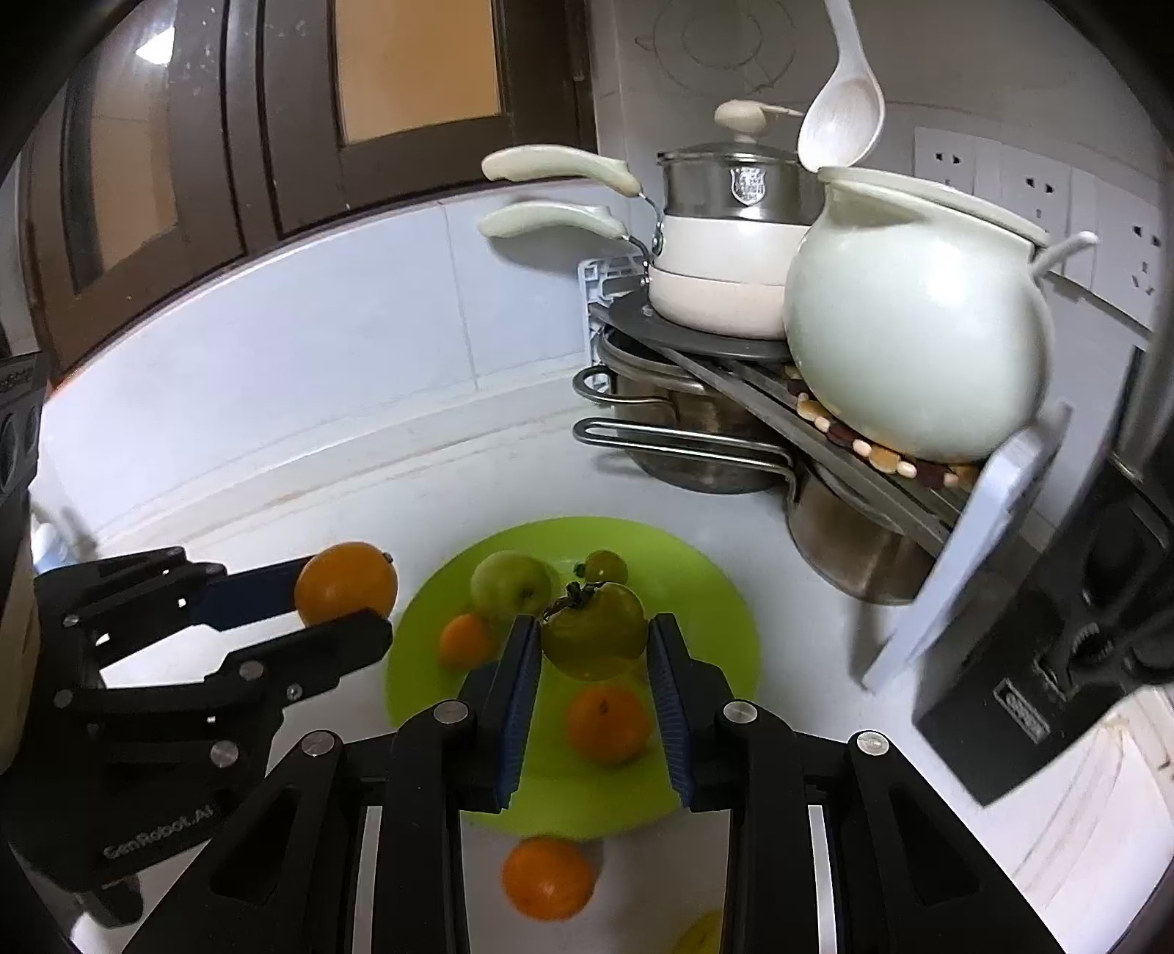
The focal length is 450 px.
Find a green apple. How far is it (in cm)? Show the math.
Position in the image: (507, 584)
Opposite edges: (469, 587), (551, 587)
Size in the image = 551 - 469 = 82 px
Real size ≈ 4.9 cm
Depth = focal length · real size / size in the image = 450 · 4.9 / 82 = 26.9 cm
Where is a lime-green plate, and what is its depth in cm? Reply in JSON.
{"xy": [564, 796], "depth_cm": 19.0}
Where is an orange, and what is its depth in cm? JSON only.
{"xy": [548, 879], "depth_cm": 13.9}
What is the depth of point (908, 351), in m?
0.144
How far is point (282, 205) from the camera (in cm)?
30.6
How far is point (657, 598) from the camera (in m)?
0.290
